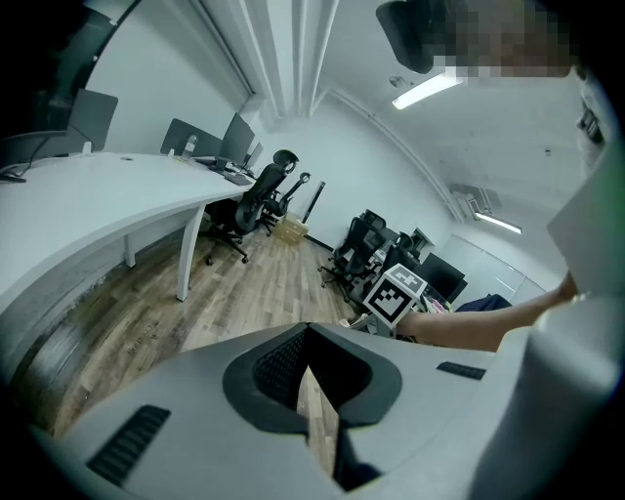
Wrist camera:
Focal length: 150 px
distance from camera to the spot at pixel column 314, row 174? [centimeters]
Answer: Approx. 270.1 centimeters
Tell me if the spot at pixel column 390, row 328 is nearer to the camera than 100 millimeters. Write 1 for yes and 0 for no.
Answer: 0
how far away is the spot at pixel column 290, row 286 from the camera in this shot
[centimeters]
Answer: Approx. 160.2 centimeters
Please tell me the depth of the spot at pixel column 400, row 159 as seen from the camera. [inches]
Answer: Approx. 104.1 inches
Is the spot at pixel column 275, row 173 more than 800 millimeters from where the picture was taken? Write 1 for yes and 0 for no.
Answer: 1
